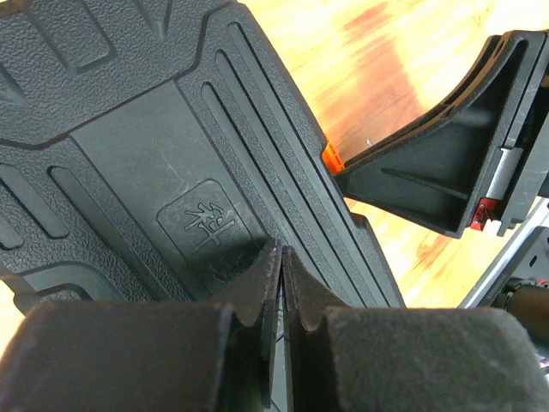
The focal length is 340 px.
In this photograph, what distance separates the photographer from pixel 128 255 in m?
0.122

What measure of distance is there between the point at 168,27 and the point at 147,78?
0.021m

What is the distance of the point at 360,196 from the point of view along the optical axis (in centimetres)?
21.2

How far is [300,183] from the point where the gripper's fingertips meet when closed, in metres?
0.032

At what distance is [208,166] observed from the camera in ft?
0.437

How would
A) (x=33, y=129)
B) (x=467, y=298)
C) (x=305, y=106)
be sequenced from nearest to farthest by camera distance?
(x=33, y=129), (x=305, y=106), (x=467, y=298)

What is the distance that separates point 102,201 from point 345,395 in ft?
0.369

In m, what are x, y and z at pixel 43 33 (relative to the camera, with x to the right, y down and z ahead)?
(-0.075, -0.055, 0.105)

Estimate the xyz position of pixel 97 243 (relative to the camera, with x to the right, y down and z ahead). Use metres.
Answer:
(-0.064, 0.012, 0.117)

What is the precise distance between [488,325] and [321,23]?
0.785 feet

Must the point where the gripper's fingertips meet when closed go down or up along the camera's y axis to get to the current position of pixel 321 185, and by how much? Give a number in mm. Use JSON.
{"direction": "up", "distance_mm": 30}

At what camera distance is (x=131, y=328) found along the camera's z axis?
0.033 m

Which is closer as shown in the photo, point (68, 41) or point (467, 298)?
point (68, 41)

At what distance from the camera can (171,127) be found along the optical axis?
125mm

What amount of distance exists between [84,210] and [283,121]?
0.086 metres

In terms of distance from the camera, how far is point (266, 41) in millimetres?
141

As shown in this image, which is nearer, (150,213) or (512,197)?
(150,213)

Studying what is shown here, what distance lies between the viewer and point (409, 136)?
0.185 m

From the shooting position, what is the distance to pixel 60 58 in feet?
0.353

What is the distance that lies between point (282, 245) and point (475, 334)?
11.7 cm

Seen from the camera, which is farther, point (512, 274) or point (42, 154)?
point (512, 274)

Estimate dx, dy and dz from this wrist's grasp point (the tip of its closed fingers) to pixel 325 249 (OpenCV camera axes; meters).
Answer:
(0.023, 0.001, 0.015)

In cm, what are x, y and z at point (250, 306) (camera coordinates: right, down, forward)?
(-0.7, 2.3, 7.8)

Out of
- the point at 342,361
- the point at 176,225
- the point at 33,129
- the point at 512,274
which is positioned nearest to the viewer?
the point at 342,361

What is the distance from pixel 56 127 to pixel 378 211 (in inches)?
8.48

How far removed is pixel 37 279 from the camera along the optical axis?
0.363ft

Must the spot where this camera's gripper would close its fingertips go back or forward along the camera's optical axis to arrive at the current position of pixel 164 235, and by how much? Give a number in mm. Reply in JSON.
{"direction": "back", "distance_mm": 21}
